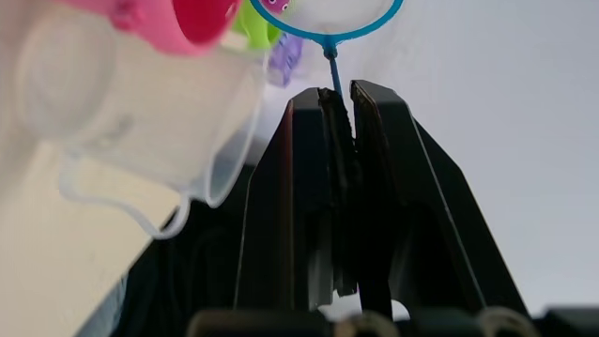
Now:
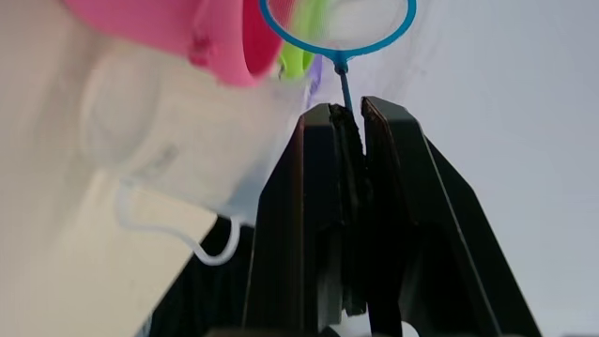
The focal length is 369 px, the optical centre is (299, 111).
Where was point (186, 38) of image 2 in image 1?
moved
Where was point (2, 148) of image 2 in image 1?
out of view
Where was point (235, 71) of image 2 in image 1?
moved
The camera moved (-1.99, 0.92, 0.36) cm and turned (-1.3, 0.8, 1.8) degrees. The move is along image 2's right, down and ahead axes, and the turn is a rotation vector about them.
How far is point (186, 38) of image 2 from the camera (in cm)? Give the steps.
In image 1: it moved, so can't triangulate
Estimated depth ≈ 15.4 cm
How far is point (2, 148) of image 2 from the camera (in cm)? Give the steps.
In image 1: out of view, so can't triangulate
Estimated depth ≈ 18.4 cm
